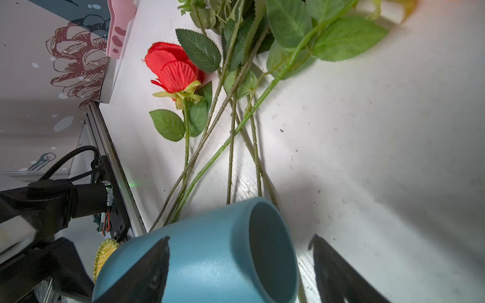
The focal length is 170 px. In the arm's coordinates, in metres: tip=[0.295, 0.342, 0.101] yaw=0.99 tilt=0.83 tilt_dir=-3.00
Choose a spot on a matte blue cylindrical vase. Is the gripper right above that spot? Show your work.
Matte blue cylindrical vase: at (233, 261)
Where the gripper would land: (291, 213)
Error right in the image: about -0.010 m
Error up in the image: about -0.014 m
Image right, in the arm's axes = (cos(yaw), sin(yaw)) = (cos(0.99), sin(0.99)) = (0.549, 0.836)
Image up, in the arm's axes = (-sin(yaw), cos(yaw)) = (-0.836, 0.549)
Move = error right * image right + error up * image up = -0.010 * (0.549, 0.836) + (-0.014) * (-0.836, 0.549) = (0.006, -0.016) m
Goal = tip + move = (0.295, 0.342) + (0.006, -0.016) = (0.301, 0.326) m
Length of the move = sqrt(0.006^2 + (-0.016)^2) = 0.017 m
Lined up (within 0.02 m)? 0.017 < 0.02, so yes
